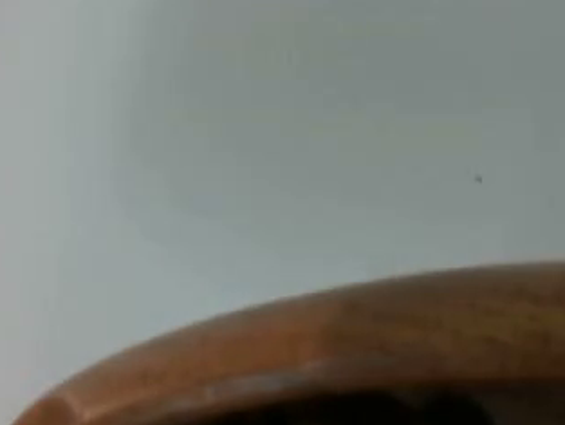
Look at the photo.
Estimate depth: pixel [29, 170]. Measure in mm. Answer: 251 millimeters
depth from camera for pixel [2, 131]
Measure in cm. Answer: 25.0 centimeters
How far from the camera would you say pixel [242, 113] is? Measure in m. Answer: 0.246 meters
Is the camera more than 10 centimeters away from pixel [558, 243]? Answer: Yes
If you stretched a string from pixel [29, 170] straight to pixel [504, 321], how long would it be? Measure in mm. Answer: 165 millimeters
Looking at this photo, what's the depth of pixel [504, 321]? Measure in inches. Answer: 4.2 inches
